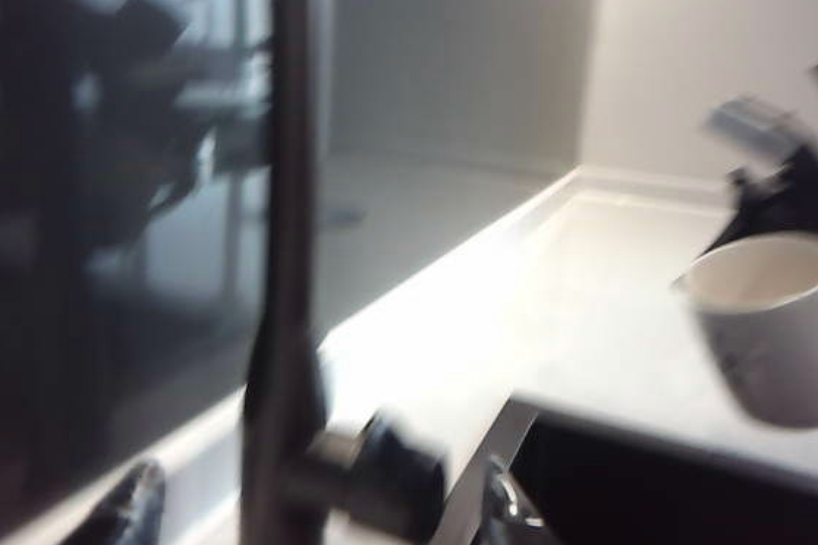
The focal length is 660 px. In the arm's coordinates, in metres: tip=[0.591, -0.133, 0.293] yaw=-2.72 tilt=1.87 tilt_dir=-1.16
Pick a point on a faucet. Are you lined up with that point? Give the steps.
Faucet: at (280, 248)
Where the gripper would land if it went straight down: below the image
Offset right in the image ≈ -0.035 m
Offset up in the image ≈ 0.186 m
Image right, in the arm's axes = (cos(yaw), sin(yaw)) = (cos(-2.72), sin(-2.72)) = (-0.912, -0.409)
Image up, in the arm's axes = (-sin(yaw), cos(yaw)) = (0.409, -0.912)
Move = offset right * image right + offset up * image up = -0.035 * (-0.912, -0.409) + 0.186 * (0.409, -0.912) = (0.108, -0.155) m
Target = tip + move = (0.591, -0.133) + (0.108, -0.155) = (0.699, -0.288) m
Length of the move = sqrt(0.108^2 + (-0.155)^2) = 0.189 m
Lined up (within 0.02 m)? 0.189 >= 0.02, so no
